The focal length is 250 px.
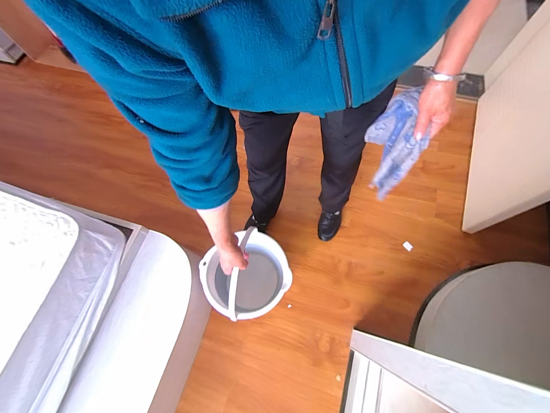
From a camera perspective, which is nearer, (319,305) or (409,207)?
(319,305)

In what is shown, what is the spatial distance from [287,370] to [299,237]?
49.8 centimetres

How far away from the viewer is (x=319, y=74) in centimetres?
22.2

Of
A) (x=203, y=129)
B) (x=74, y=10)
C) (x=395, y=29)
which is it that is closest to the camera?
(x=74, y=10)

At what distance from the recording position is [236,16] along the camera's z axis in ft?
0.53

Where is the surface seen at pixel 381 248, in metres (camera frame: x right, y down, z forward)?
(0.461, 0.182, 1.072)

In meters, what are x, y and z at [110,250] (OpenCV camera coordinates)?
(-0.503, 0.134, 0.756)

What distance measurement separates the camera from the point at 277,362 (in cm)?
91.7

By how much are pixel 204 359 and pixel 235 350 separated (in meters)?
0.12

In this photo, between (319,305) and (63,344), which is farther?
(319,305)

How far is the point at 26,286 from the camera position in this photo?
912mm

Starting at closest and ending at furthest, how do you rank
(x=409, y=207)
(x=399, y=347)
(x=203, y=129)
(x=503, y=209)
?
(x=203, y=129) < (x=399, y=347) < (x=503, y=209) < (x=409, y=207)

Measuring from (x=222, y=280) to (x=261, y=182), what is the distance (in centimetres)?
37.2

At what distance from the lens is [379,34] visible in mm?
197

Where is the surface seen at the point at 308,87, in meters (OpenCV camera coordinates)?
(0.032, -0.113, 0.235)

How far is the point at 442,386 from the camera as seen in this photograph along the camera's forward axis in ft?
1.23

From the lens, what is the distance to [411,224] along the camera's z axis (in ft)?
3.58

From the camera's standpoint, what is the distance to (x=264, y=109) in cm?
26.2

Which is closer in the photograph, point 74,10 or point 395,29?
point 74,10

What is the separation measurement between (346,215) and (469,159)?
0.68 metres

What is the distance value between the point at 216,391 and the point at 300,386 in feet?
1.00

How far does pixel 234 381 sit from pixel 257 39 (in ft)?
3.43

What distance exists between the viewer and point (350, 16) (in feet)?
0.61
